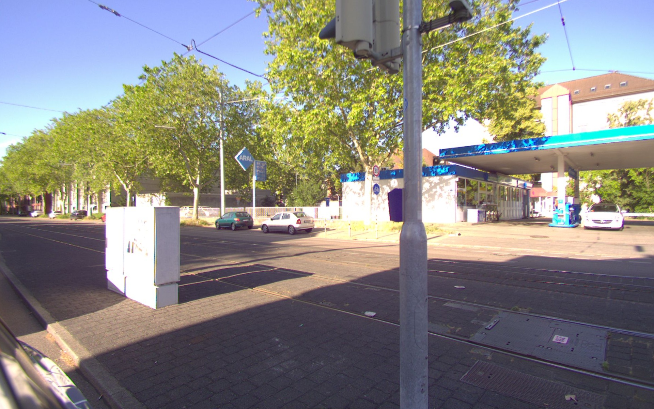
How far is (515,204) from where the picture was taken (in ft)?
117

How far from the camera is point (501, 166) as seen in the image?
2750cm

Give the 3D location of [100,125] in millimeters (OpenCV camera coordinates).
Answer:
(-27746, -9428, 42596)

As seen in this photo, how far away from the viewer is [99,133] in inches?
1481

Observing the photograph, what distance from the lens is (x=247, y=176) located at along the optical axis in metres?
56.2

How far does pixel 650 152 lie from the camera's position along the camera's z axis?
21036 millimetres

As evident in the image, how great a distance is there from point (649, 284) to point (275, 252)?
8.77m

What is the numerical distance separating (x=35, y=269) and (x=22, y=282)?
6.04ft

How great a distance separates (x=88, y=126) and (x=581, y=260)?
50.2 m

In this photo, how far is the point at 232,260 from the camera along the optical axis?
29.7ft

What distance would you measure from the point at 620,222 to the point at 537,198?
35200mm

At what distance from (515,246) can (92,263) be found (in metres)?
14.4

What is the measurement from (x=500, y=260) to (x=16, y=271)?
12.0 meters

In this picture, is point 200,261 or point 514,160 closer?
point 200,261

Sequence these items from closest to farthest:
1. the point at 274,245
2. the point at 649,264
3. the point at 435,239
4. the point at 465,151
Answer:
the point at 649,264
the point at 274,245
the point at 435,239
the point at 465,151

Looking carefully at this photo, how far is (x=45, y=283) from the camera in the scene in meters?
6.52

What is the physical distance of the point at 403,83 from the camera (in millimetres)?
1816

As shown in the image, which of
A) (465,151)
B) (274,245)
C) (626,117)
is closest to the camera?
(274,245)

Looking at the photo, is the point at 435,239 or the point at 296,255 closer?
the point at 296,255

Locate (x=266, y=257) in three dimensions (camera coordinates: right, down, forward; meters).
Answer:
(-1.58, 1.49, 9.73)

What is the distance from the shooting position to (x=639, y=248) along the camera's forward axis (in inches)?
466

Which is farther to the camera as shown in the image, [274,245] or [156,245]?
[274,245]

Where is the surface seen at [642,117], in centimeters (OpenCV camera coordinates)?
(3925, -1029, 4167)
